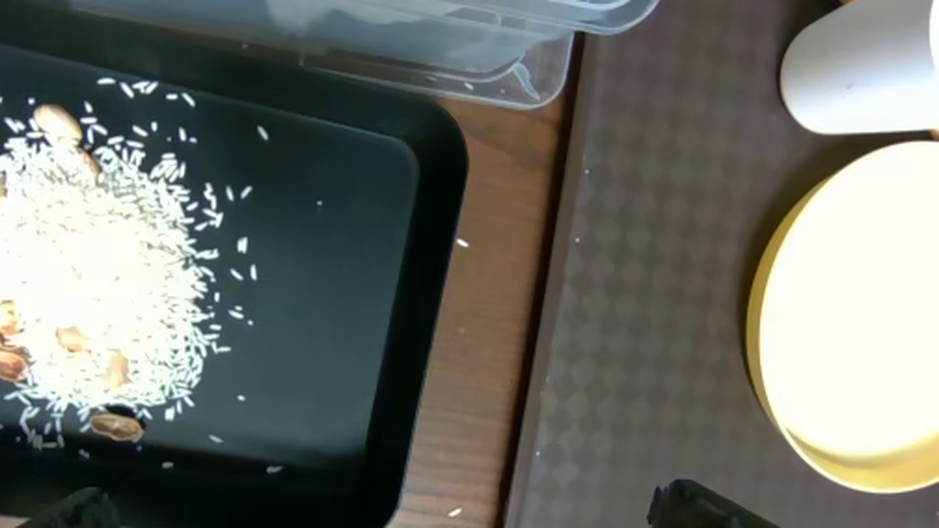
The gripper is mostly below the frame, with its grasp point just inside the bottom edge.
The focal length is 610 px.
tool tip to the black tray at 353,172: 20.2 cm
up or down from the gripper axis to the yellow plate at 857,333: down
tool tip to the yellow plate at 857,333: 35.2 cm
